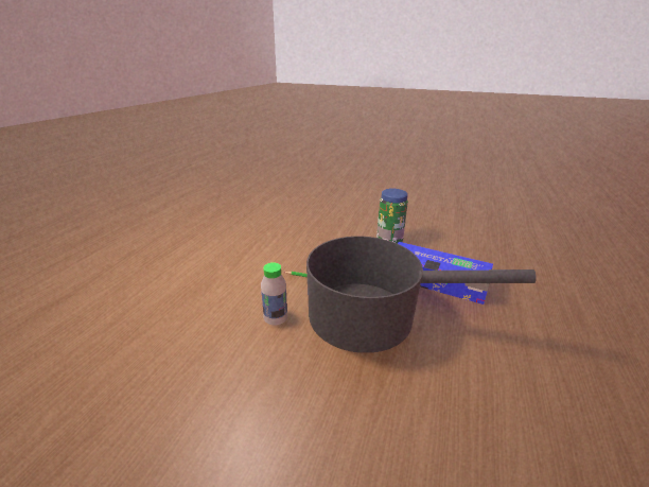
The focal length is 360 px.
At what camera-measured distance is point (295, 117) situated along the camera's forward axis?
2.580 m

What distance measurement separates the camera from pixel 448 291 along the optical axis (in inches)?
28.55

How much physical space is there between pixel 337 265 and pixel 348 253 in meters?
0.034

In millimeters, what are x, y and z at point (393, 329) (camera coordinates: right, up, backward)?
(112, -139, -576)

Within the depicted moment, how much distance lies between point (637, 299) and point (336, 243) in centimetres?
62.6

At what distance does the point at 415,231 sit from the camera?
98.0 centimetres

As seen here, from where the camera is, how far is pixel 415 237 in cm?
95.2

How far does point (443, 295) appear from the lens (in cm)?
72.7

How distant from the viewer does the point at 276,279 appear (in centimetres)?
60.8

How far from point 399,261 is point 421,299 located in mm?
98

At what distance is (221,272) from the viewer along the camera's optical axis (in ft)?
2.607

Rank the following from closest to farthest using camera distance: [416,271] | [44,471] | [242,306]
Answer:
[44,471]
[416,271]
[242,306]

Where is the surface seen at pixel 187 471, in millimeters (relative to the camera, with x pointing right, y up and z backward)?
(-162, -269, -422)

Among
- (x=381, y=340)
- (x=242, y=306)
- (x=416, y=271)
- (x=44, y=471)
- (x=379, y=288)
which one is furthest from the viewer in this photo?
(x=379, y=288)

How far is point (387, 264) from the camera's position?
70.9 cm

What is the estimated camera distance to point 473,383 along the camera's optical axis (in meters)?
0.536

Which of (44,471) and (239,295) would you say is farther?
(239,295)

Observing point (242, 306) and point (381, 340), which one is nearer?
point (381, 340)

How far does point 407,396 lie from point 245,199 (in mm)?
840

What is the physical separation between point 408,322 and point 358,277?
17.3 centimetres

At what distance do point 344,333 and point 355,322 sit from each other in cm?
3.5

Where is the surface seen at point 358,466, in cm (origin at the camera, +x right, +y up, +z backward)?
(4.1, -26.8, -42.9)
